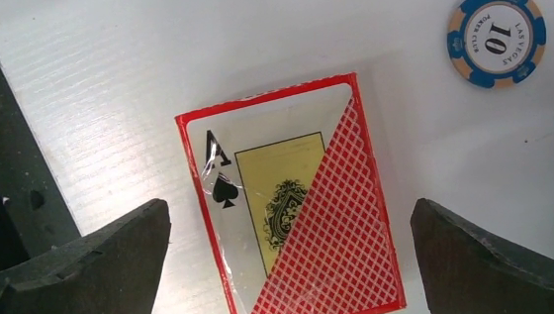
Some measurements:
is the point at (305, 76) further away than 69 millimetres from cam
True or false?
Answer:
true
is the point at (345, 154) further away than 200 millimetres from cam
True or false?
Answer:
false
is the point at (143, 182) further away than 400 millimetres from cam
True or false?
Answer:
false
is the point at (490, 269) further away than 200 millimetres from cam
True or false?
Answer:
false
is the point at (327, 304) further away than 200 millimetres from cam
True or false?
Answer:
false
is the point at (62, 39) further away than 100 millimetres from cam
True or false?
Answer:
true
